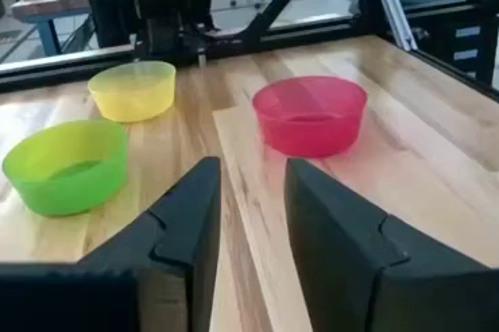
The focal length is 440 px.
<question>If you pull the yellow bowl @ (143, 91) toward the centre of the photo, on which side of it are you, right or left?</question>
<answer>right</answer>
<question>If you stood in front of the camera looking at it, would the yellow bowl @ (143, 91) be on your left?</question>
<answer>no</answer>
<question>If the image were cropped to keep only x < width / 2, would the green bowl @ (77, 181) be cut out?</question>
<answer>no</answer>
